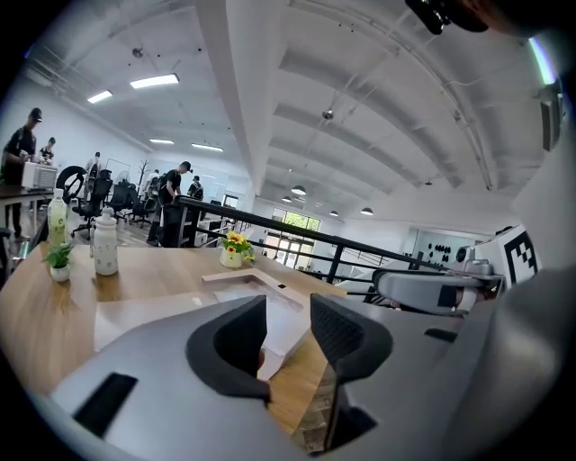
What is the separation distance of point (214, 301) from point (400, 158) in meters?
4.904

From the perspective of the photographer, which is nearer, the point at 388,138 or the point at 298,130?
the point at 388,138

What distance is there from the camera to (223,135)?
3.793 metres

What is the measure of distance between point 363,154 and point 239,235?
4.433m

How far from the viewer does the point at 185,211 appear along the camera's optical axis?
101.8 centimetres

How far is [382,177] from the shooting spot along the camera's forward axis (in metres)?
4.369

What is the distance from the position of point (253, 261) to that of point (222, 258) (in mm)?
151

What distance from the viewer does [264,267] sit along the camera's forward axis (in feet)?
2.429

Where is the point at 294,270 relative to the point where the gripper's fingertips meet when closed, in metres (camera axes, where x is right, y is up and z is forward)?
(0.029, -0.202, 0.717)

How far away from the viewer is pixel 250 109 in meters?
1.413

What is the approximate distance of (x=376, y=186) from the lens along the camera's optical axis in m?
4.779

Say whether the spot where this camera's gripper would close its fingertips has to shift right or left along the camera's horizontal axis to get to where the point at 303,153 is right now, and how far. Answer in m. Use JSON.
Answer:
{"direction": "right", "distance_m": 0.492}

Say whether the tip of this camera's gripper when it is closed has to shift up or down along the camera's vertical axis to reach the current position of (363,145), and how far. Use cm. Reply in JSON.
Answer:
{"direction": "up", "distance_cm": 232.6}

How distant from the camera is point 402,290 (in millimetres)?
96

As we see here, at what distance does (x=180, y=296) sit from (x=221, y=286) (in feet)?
0.428

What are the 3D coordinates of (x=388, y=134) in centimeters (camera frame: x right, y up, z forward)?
(234.1, 224.4, 238.4)

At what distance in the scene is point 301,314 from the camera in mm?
316

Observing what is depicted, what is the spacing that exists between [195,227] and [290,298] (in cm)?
104.6

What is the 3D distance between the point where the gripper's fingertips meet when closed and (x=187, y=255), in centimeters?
67.4

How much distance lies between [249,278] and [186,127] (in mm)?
5691

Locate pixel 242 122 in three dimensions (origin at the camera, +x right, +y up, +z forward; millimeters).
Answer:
(-587, 1359, 1417)

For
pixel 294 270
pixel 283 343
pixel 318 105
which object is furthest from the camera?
pixel 318 105

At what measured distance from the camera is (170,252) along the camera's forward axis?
1.694 feet

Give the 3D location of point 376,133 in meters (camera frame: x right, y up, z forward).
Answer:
(2.115, 2.319, 2.536)

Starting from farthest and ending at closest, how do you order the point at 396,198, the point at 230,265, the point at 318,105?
the point at 396,198 > the point at 318,105 > the point at 230,265

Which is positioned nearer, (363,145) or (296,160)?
(363,145)

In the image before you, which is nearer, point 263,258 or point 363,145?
point 263,258
